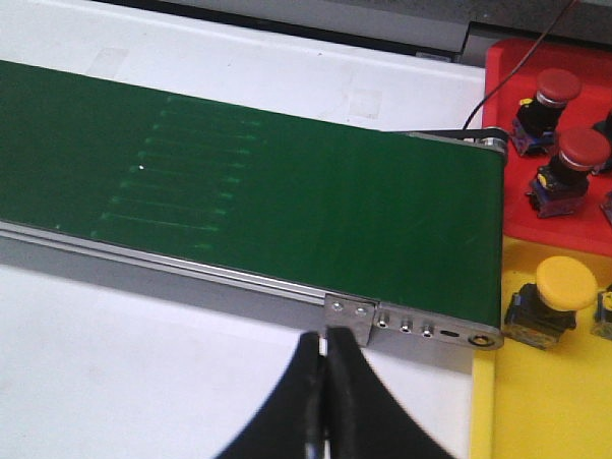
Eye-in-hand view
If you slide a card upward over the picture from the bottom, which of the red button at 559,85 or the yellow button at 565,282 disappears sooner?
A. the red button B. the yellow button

B

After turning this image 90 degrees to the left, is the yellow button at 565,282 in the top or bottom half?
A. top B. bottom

A

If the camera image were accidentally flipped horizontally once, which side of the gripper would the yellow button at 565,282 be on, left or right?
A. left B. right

A

